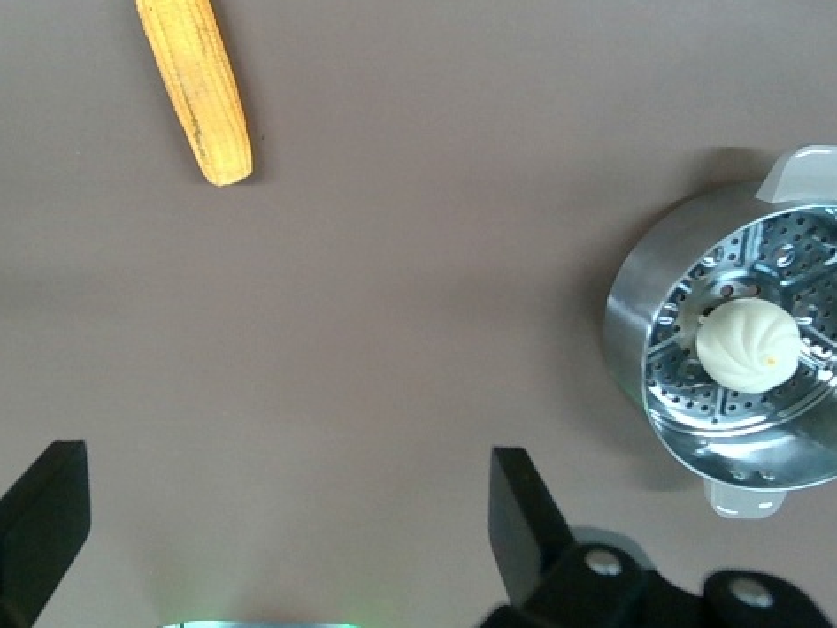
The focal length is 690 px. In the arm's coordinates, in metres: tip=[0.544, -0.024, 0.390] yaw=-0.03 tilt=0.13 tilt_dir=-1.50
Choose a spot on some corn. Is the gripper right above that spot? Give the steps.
Corn: at (172, 2)
Where the gripper would land: (315, 170)
Gap right in the picture ≈ -0.094 m
Gap up in the picture ≈ 0.126 m
Picture right, in the arm's axes = (cos(yaw), sin(yaw)) = (cos(-0.03), sin(-0.03)) = (1.000, -0.030)
Picture up, in the arm's axes = (-sin(yaw), cos(yaw)) = (0.030, 1.000)
Move = gap right × picture right + gap up × picture up = -0.094 × (1.000, -0.030) + 0.126 × (0.030, 1.000) = (-0.090, 0.129) m
Target = tip + move = (0.544, -0.024) + (-0.090, 0.129) = (0.454, 0.105) m
Length of the move = √((-0.090)² + 0.129²) = 0.157 m
Lined up (within 0.02 m)? 0.157 ≥ 0.02, so no
